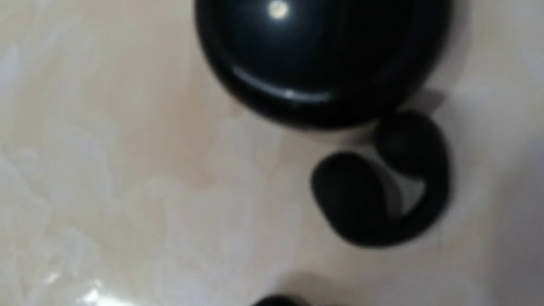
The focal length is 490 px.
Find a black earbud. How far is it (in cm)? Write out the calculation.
Position in the image: (409, 142)
Edge pixels: (330, 225), (446, 146)
Size in pixels = √((446 - 330)² + (225 - 146)²) = 140 px
Real size ≈ 2.7 cm
Depth = focal length · real size / size in pixels = 490 · 2.7 / 140 = 9.4 cm
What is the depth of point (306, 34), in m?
0.084
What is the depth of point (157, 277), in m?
0.111
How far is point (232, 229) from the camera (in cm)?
10.7
